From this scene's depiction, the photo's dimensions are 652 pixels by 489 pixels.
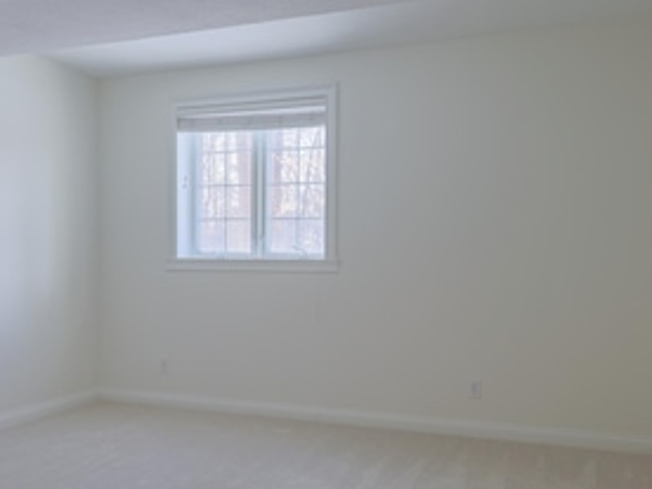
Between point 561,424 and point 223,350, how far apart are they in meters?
2.49

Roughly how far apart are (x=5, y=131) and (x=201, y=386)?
2261 millimetres

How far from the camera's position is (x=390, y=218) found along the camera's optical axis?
13.4ft

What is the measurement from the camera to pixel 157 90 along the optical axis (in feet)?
16.0

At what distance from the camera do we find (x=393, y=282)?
4.07m

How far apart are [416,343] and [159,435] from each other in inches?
71.4

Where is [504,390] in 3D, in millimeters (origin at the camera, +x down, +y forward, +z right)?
(957, 3731, 1169)

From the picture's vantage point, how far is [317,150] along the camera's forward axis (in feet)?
14.5

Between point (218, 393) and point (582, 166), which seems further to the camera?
point (218, 393)

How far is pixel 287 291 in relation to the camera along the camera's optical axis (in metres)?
4.41

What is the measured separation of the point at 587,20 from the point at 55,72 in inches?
148

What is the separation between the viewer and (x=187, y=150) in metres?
4.86

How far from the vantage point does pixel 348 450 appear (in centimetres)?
358

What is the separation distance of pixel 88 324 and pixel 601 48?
4.27m

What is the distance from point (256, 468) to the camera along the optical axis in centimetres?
328

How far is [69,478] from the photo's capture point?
3181mm

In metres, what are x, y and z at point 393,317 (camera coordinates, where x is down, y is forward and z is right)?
(0.52, 4.06, 0.48)

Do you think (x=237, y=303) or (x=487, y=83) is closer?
(x=487, y=83)

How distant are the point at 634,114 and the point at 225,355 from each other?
3267mm

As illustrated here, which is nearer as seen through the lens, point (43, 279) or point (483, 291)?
point (483, 291)

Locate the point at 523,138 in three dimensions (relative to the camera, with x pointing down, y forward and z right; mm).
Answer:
(-668, 3766, 1275)
